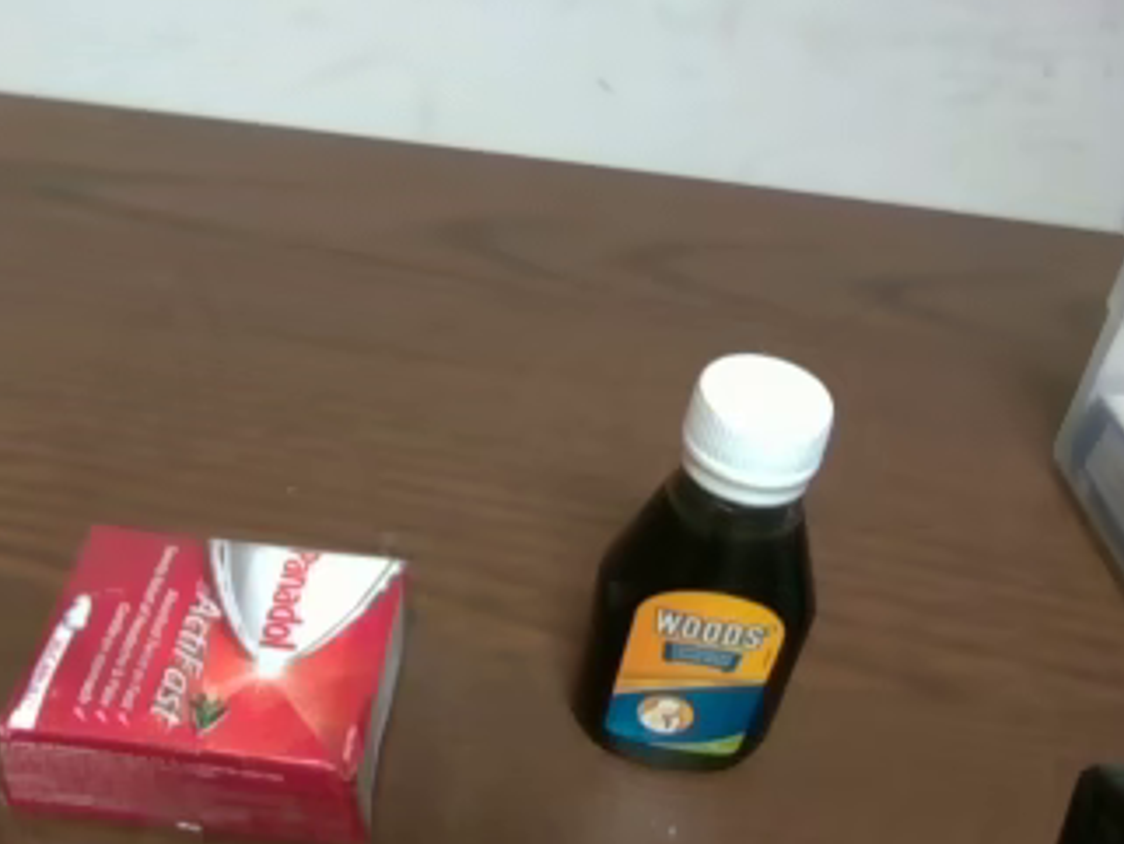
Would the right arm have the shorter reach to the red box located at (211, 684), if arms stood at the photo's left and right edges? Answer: no
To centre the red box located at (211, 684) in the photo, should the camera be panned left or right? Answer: left
